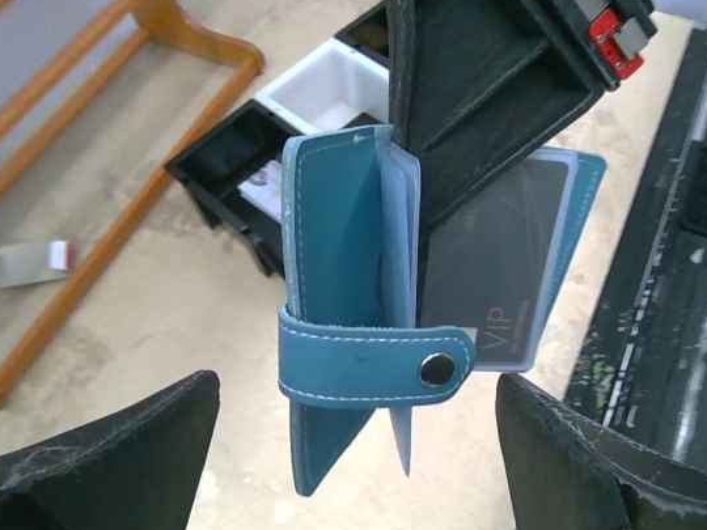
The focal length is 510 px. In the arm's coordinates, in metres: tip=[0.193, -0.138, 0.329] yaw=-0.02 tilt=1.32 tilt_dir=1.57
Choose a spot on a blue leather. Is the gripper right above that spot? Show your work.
Blue leather: at (346, 367)
Where the gripper would land: (358, 385)
Error right in the picture: about 0.000 m
Error up in the picture: about -0.004 m
Picture right, in the arm's axes = (cos(yaw), sin(yaw)) = (cos(-0.02), sin(-0.02)) = (1.000, -0.020)
Picture up, in the arm's axes = (-sin(yaw), cos(yaw)) = (0.020, 1.000)
Move = error right * picture right + error up * picture up = 0.000 * (1.000, -0.020) + (-0.004) * (0.020, 1.000) = (0.000, -0.004) m
Goal = tip + move = (0.193, -0.138) + (0.000, -0.004) = (0.193, -0.142) m
Length of the move = sqrt(0.000^2 + (-0.004)^2) = 0.004 m
Lined up (within 0.02 m)? 0.004 < 0.02, so yes
